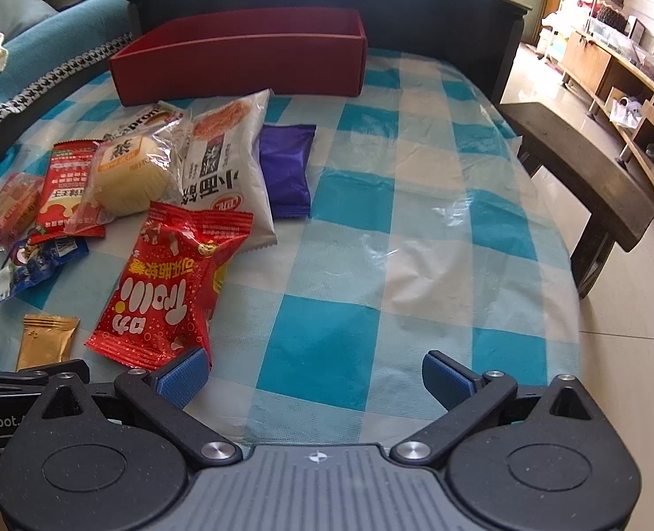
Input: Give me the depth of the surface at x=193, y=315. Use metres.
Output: About 0.153 metres.
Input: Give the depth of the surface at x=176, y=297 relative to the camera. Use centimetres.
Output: Roughly 16.1 centimetres.
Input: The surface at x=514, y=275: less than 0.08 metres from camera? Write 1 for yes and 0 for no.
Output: 0
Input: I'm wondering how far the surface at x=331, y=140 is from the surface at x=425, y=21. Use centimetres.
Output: My estimate is 30.5 centimetres.
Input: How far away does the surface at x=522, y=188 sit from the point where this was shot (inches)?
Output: Its depth is about 9.7 inches.
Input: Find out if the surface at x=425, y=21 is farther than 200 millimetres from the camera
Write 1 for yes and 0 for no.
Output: 1
